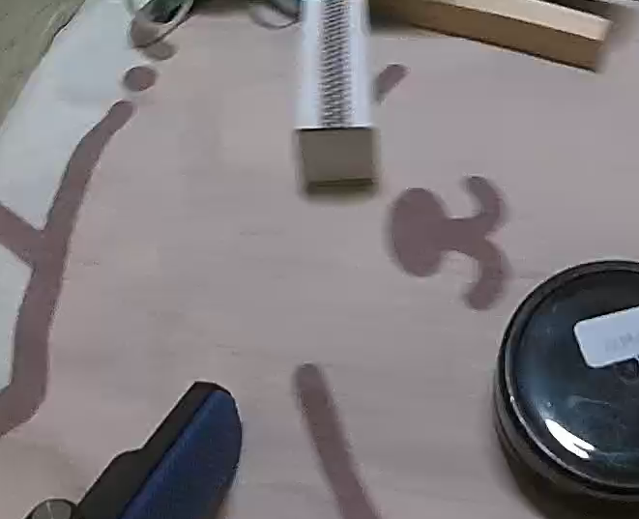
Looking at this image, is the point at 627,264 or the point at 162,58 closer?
the point at 627,264

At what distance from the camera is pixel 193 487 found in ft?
0.326

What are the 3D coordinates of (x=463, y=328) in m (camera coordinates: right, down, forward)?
(0.030, 0.015, 0.123)

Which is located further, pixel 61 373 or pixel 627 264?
pixel 61 373

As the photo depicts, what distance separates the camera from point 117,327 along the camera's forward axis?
13.9 cm

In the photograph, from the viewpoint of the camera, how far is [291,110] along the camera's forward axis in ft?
0.559

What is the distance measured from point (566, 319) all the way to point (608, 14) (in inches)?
5.70

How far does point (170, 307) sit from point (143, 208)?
0.034 meters

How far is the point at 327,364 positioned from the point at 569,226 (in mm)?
66

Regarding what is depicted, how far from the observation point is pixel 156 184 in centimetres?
16.2

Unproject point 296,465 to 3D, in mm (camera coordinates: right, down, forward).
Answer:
(-6, 40, 113)

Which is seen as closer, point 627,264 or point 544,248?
point 627,264

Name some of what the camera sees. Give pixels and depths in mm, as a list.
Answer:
- black round tin (619, 391): 92 mm

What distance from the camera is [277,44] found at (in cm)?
19.5

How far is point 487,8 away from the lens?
0.176 m

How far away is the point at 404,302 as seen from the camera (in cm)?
12.9

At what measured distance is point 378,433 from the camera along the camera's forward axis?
0.114 m

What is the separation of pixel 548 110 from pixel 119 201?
0.125m
